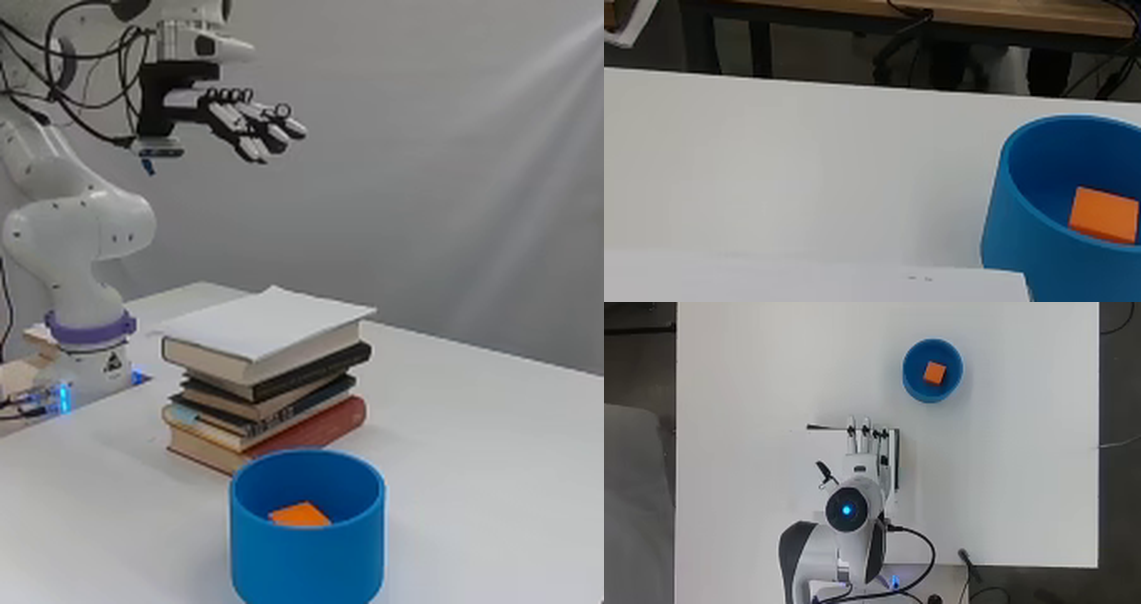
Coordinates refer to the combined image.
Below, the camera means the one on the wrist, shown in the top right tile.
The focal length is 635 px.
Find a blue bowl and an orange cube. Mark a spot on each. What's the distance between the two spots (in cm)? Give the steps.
Blue bowl: at (1072, 279), depth ~ 46.5 cm
Orange cube: at (1103, 214), depth ~ 52.2 cm
Gap in the image plane ~ 6.0 cm
Depth gap = 52.2 - 46.5 = 5.7 cm
Distance = sqrt(gap in the image plane**2 + depth gap**2) = sqrt(6.0**2 + 5.7**2) = 8.3 cm
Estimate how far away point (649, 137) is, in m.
0.67
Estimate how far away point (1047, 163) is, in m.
0.59
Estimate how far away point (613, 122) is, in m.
0.69
